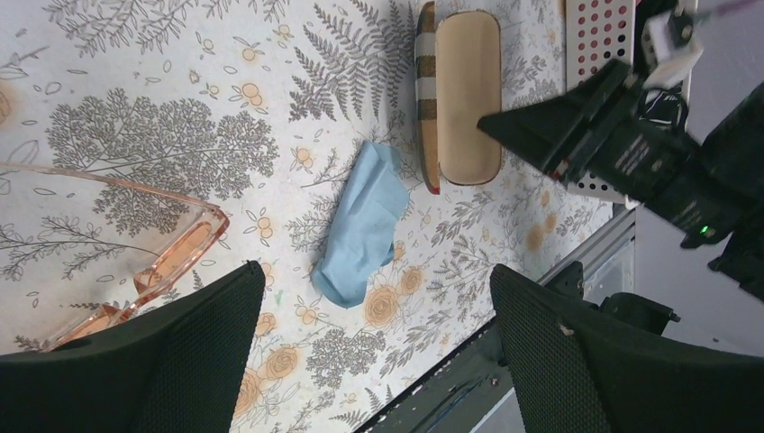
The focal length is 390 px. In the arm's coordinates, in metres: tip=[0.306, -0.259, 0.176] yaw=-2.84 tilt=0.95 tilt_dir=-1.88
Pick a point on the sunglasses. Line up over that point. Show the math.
Sunglasses: pixel (145, 236)
Where the gripper would land: (235, 219)
Offset right in the picture ≈ -0.058 m
Offset up in the picture ≈ -0.007 m
Picture right, in the arm's axes = (cos(yaw), sin(yaw)) = (cos(-2.84), sin(-2.84)) = (-0.955, -0.297)
Picture up, in the arm's axes = (-sin(yaw), cos(yaw)) = (0.297, -0.955)
Move = offset right × picture right + offset up × picture up = -0.058 × (-0.955, -0.297) + (-0.007) × (0.297, -0.955) = (0.053, 0.024) m
Goal = tip + move = (0.306, -0.259) + (0.053, 0.024) = (0.359, -0.235) m
Length of the move = √(0.053² + 0.024²) = 0.058 m
Lined up to begin with (within 0.02 m)? 0.058 ≥ 0.02, so no
